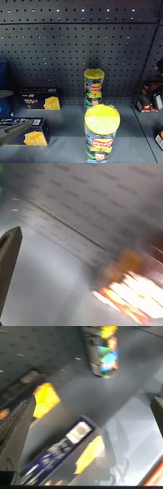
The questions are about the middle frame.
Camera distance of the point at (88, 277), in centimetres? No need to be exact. 32
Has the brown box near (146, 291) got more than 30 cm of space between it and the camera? no
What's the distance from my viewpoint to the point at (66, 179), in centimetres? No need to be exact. 22
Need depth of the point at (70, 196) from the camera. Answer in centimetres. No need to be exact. 23
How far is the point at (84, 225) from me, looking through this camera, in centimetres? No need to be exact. 26
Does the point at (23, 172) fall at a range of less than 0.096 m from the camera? no
